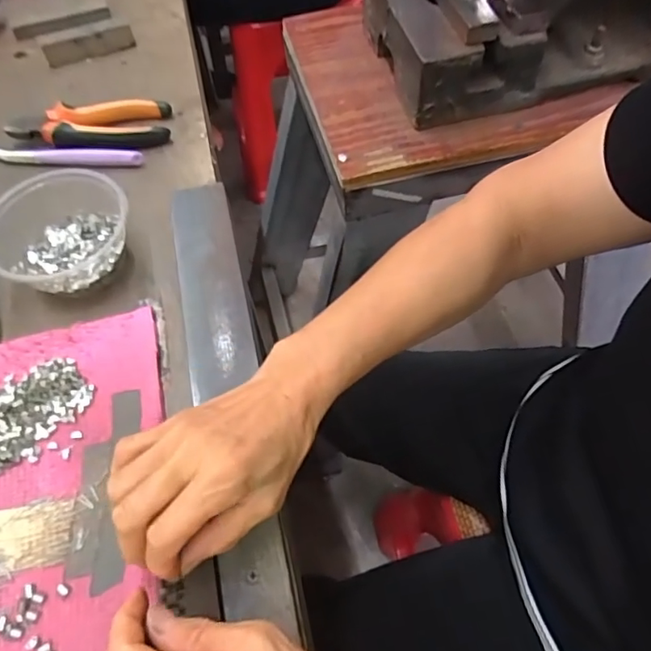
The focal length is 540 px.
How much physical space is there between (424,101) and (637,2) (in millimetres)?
239

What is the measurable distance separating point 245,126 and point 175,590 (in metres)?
1.214

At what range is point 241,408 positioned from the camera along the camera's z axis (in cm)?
30.5

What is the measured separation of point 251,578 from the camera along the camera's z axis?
0.327 metres

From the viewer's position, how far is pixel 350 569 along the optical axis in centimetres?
99.0

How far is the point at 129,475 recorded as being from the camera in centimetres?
28.9

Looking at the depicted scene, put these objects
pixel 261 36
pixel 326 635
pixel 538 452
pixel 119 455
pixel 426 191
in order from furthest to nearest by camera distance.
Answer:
pixel 261 36, pixel 426 191, pixel 326 635, pixel 538 452, pixel 119 455

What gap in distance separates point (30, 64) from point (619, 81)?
64.2cm

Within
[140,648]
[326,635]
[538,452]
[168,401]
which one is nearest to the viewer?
[140,648]

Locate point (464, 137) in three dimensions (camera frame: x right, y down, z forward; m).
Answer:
(0.145, -0.196, 0.552)

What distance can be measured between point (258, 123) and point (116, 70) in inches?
29.12

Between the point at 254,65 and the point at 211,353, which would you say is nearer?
the point at 211,353

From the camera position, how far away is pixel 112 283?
43.5 centimetres

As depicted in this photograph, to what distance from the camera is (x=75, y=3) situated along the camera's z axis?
639mm

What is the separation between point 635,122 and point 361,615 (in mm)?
482

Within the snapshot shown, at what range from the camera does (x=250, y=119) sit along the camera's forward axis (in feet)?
4.254

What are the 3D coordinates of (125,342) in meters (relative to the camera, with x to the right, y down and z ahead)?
(-0.147, 0.013, 0.398)

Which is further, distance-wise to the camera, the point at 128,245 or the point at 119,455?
the point at 128,245

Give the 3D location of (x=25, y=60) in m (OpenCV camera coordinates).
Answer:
(-0.333, -0.295, 0.591)

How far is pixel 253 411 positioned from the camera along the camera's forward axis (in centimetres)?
30.3

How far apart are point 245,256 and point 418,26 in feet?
2.774

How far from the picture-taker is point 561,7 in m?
0.530

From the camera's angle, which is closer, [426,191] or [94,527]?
[94,527]
